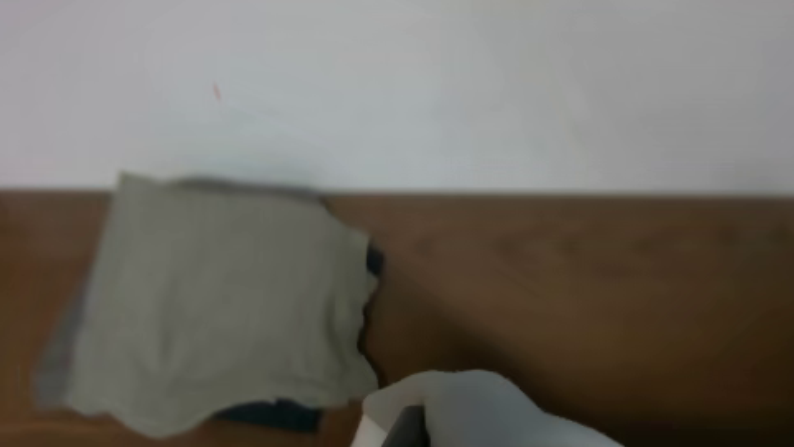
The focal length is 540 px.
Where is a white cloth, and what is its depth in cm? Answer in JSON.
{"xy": [230, 290], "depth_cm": 55.6}
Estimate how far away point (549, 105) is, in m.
0.694
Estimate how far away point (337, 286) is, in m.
0.576
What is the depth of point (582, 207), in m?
0.799
